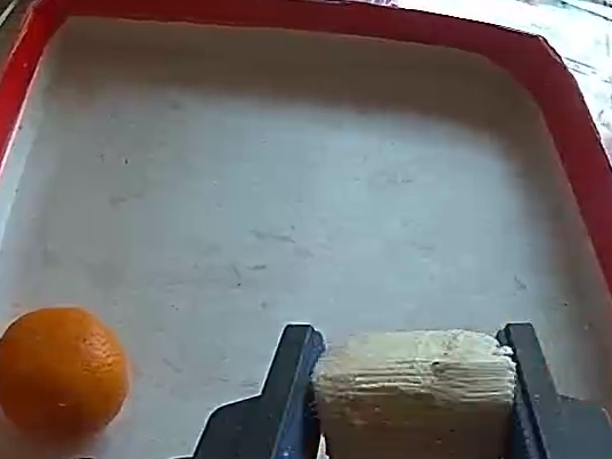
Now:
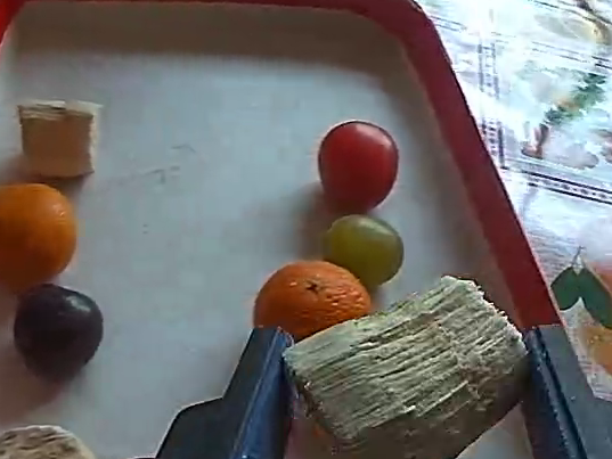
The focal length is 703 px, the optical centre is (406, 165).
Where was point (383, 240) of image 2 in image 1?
hidden
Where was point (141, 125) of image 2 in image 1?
[210, 200]
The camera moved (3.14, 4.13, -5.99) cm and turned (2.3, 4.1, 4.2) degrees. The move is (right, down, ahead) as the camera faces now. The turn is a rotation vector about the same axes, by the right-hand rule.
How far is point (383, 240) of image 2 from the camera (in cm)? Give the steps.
Match in image 1: hidden, so can't triangulate
Depth ≈ 23.6 cm
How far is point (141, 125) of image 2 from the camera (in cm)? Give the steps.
Match in image 1: (210, 200)
Lens distortion: too large to triangulate
Depth ≈ 27.5 cm
